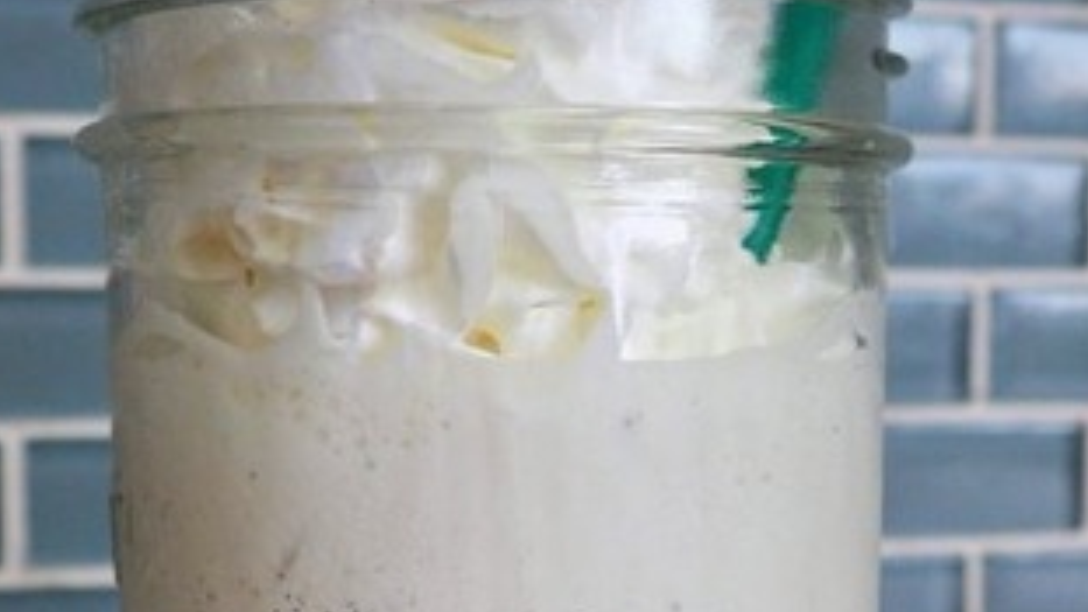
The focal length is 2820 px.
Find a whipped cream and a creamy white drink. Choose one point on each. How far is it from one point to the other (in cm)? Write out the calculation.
Whipped cream: at (442, 180), depth ≈ 28.4 cm
Creamy white drink: at (491, 540), depth ≈ 28.7 cm
Gap across the image ≈ 3.7 cm
Depth gap = 28.7 − 28.4 = 0.3 cm
Total distance = √(gap across the image² + depth gap²) = √(3.7² + 0.3²) = 3.7 cm
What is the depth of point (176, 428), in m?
0.30
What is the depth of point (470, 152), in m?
0.28
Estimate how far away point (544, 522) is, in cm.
28.8
